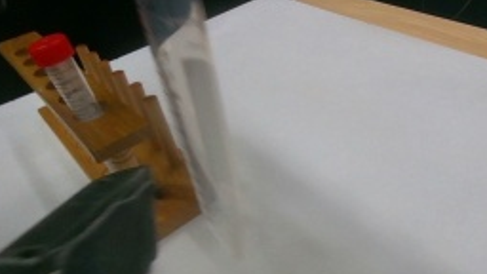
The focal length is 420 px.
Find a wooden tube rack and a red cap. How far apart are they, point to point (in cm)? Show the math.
Wooden tube rack: pixel (132, 130), depth ~ 23.5 cm
Red cap: pixel (50, 48), depth ~ 22.3 cm
Gap in the image plane ~ 5.9 cm
Depth gap = 23.5 - 22.3 = 1.2 cm
Straight-line distance = sqrt(gap in the image plane**2 + depth gap**2) = sqrt(5.9**2 + 1.2**2) = 6.0 cm
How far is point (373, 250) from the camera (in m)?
0.253
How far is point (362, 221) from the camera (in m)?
0.271
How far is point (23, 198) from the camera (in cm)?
33.7
